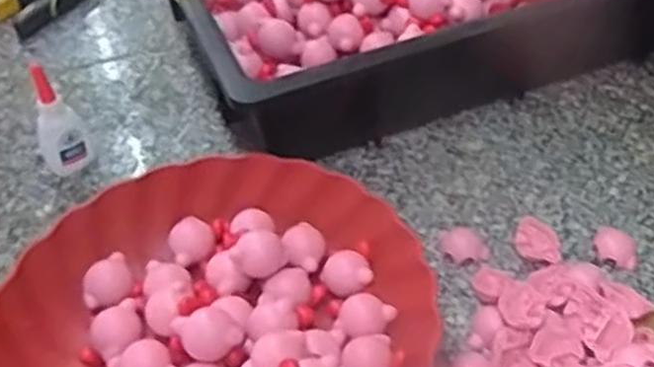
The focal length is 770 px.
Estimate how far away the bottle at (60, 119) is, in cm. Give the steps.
Opposite edges: (31, 62), (76, 173)
Actual span ≈ 8.4 cm
Span in pixels = √((76 − 31)² + (173 − 62)²) = 120 px
Distance from the camera = focal length × actual span / span in pixels = 770 × 8.4 / 120 = 53.9 cm
